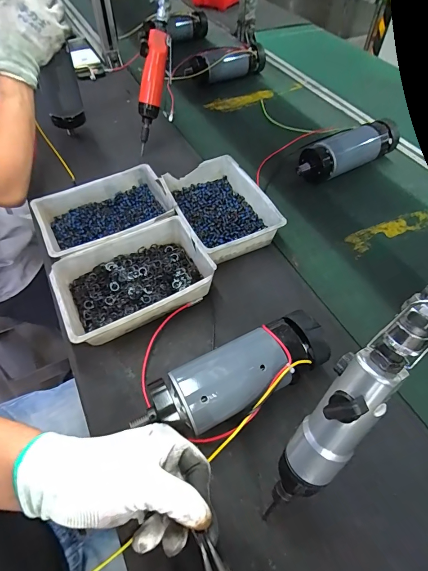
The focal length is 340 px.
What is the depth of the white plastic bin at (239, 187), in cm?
56.7
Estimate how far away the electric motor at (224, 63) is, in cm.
91.3
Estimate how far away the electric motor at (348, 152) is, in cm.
68.1
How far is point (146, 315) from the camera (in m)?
0.444
